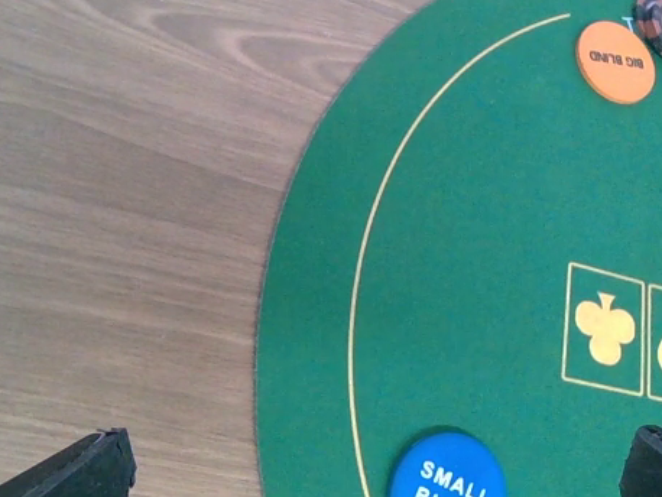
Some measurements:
Operator: need distance the surface at (518, 9) to the surface at (139, 322)
(in cm)
Robot: 24.3
Operator: Looking at this photo, what's the depth of the surface at (574, 133)? (in cm)
Robot: 27.9
Operator: Measure the straight-line distance from the surface at (159, 111) to the surface at (574, 133). (in cm)
Robot: 19.7
Operator: Is the surface at (476, 278) out past 42 centimeters from the camera?
Robot: No
Operator: depth of the surface at (259, 163)
(in cm)
Robot: 24.0
Operator: The surface at (302, 296) vs the surface at (518, 9): is the first one nearer the camera?
Robot: Yes
Operator: Let me check the distance from the surface at (476, 278) to the surface at (302, 296). (in cm)
Robot: 7.7
Operator: What's the range from the camera to the surface at (159, 111)? (in cm)
Robot: 23.6
